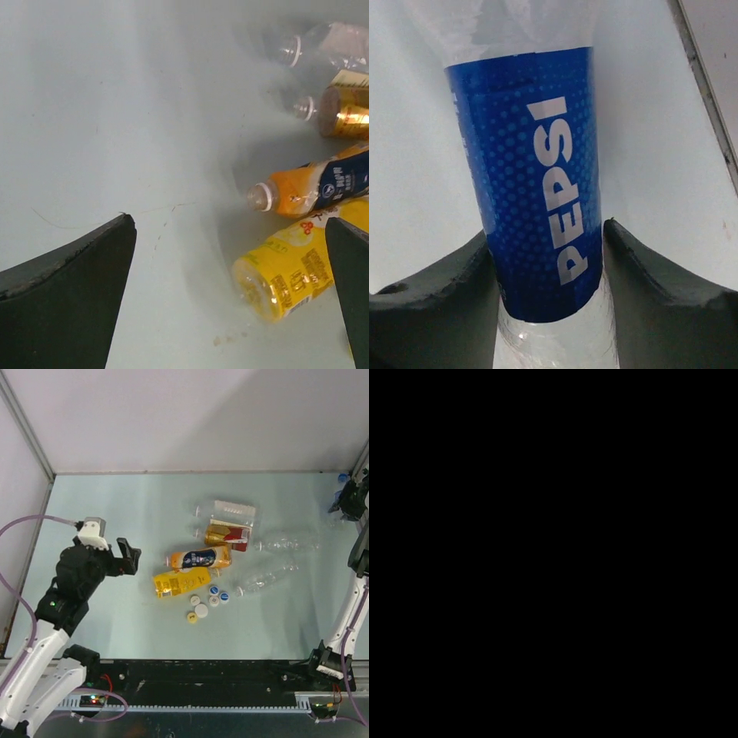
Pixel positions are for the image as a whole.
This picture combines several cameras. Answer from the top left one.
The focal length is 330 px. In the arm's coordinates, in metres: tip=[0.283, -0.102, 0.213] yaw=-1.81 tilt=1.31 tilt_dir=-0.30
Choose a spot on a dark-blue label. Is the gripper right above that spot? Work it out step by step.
Dark-blue label: pixel (335, 181)
Going straight down, the gripper lands at: (184, 283)
Gap right in the picture ~ 0.150 m
Gap up in the picture ~ 0.102 m
Picture right, in the arm's axes = (cos(yaw), sin(yaw)) = (cos(-1.81), sin(-1.81)) = (-0.237, -0.972)
Picture up, in the arm's axes = (-sin(yaw), cos(yaw)) = (0.972, -0.237)
Move = gap right * picture right + gap up * picture up = 0.150 * (-0.237, -0.972) + 0.102 * (0.972, -0.237) = (0.064, -0.170) m
Goal = tip + move = (0.283, -0.102) + (0.064, -0.170) = (0.347, -0.272) m
Distance to move = sqrt(0.064**2 + (-0.170)**2) = 0.182 m
Lined up (within 0.02 m)? 0.182 >= 0.02, so no
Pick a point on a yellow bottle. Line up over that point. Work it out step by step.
Yellow bottle: pixel (296, 265)
Going straight down, the gripper lands at: (184, 283)
Gap right in the picture ~ 0.098 m
Gap up in the picture ~ 0.012 m
Picture right, in the arm's axes = (cos(yaw), sin(yaw)) = (cos(-1.81), sin(-1.81)) = (-0.237, -0.972)
Picture up, in the arm's axes = (-sin(yaw), cos(yaw)) = (0.972, -0.237)
Move = gap right * picture right + gap up * picture up = 0.098 * (-0.237, -0.972) + 0.012 * (0.972, -0.237) = (-0.012, -0.098) m
Goal = tip + move = (0.283, -0.102) + (-0.012, -0.098) = (0.271, -0.200) m
Distance to move = sqrt((-0.012)**2 + (-0.098)**2) = 0.099 m
Lined up before the move (within 0.02 m)? 0.099 >= 0.02, so no
